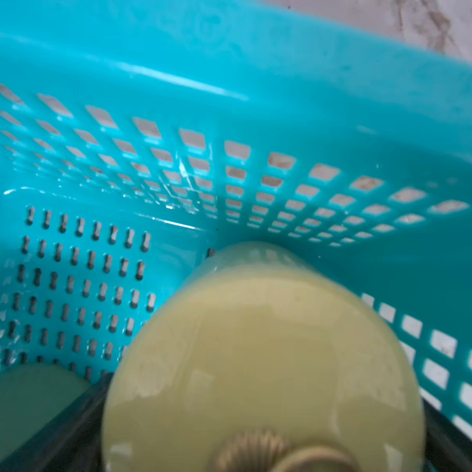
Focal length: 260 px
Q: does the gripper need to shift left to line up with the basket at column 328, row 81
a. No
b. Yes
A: a
